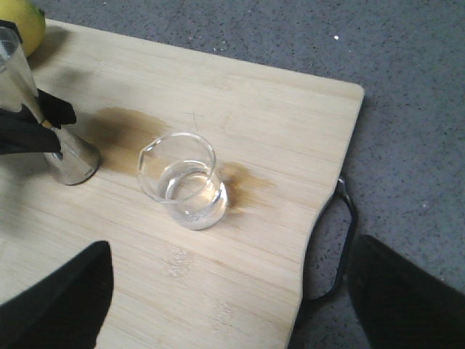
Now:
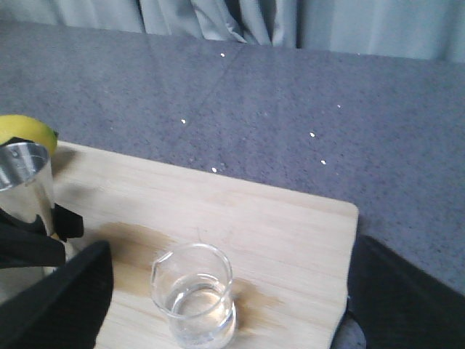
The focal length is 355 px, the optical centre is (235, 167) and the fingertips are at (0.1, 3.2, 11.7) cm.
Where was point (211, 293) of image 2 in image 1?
[203, 176]
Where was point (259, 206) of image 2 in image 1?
[258, 89]
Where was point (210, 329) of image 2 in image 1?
[202, 207]
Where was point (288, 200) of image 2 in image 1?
[289, 83]
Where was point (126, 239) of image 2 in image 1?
[124, 124]
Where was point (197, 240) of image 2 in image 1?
[193, 125]
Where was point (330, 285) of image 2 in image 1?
[323, 169]
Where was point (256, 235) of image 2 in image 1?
[253, 120]
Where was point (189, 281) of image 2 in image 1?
[179, 166]
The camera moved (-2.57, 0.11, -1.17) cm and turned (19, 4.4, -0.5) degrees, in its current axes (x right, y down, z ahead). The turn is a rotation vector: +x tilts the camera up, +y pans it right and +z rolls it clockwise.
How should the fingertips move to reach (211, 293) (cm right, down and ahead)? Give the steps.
Match in image 1: (203, 176)
Lens distortion: small
Corrected for the turn = (203, 176) rotated by (-19, -4.4, 0.5) degrees = (171, 300)
Parallax in x = 171 − 211 = -40 px
Pixels from centre = 171 − 235 = -64 px
Depth = (focal length × move right − pixels from centre × move ahead) ÷ parallax = (355 × (-2.57) − (-64) × (-1.17)) ÷ (-40) = (-912.35 − 74.88) ÷ (-40) = -987.23 ÷ (-40) = 24.7 cm
Right of the camera = (x − centre x) × depth ÷ focal length = (211 − 235) × 24.7 ÷ 355 = -1.7 cm
Down from the camera = (y − centre y) × depth ÷ focal length = (293 − 167) × 24.7 ÷ 355 = 8.8 cm
Offset = (right, down, depth) − fingertips = (-1.7, 8.8, 24.7) − (0.1, 3.2, 11.7) = (-1.8, 5.6, 13.0) cm
Between the fingers? no
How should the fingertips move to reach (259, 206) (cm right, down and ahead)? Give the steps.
Match in image 1: (258, 89)
Lens distortion: small
Corrected for the turn = (258, 89) rotated by (-19, -4.4, 0.5) degrees = (230, 208)
Parallax in x = 230 − 259 = -29 px
Pixels from centre = 230 − 235 = -5 px
Depth = (focal length × move right − pixels from centre × move ahead) ÷ parallax = (355 × (-2.57) − (-5) × (-1.17)) ÷ (-29) = (-912.35 − 5.85) ÷ (-29) = -918.2 ÷ (-29) = 31.7 cm
Right of the camera = (x − centre x) × depth ÷ focal length = (259 − 235) × 31.7 ÷ 355 = 2.1 cm
Down from the camera = (y − centre y) × depth ÷ focal length = (206 − 167) × 31.7 ÷ 355 = 3.5 cm
Offset = (right, down, depth) − fingertips = (2.1, 3.5, 31.7) − (0.1, 3.2, 11.7) = (2.0, 0.3, 20.0) cm
Between the fingers? no
